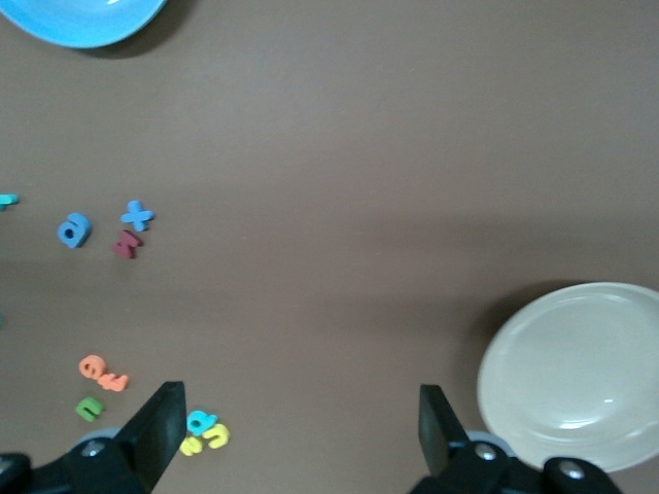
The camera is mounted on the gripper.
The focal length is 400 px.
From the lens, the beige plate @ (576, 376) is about 15 in away.
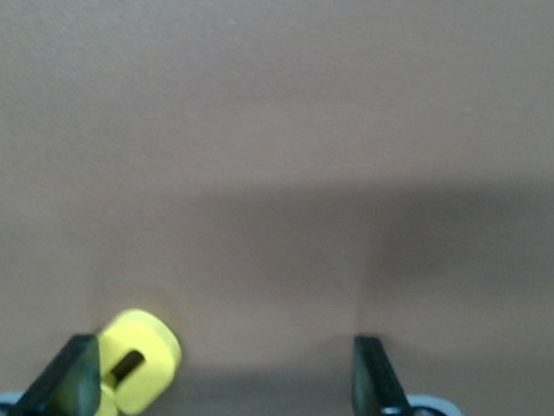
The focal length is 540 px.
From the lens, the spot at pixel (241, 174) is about 6 in away.
